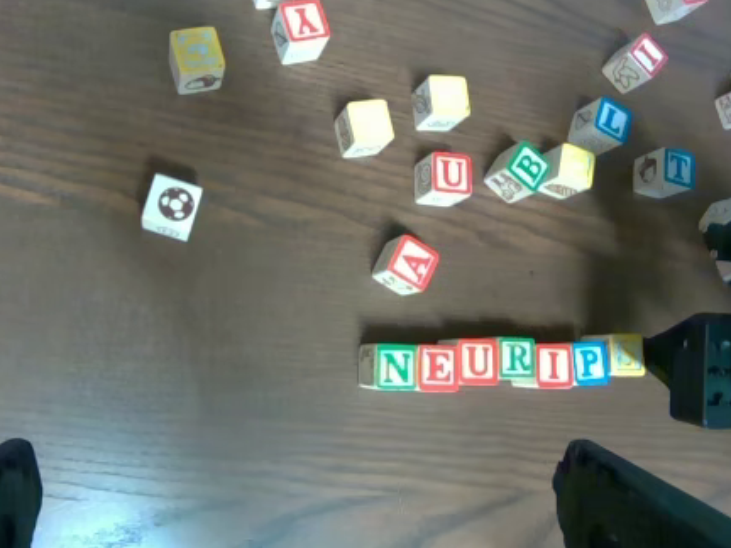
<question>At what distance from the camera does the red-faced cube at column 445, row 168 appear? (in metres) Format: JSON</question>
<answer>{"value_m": 0.388}</answer>
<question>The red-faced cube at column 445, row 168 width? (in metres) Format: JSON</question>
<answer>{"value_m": 0.039}</answer>
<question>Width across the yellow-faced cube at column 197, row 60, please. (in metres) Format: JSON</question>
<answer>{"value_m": 0.033}</answer>
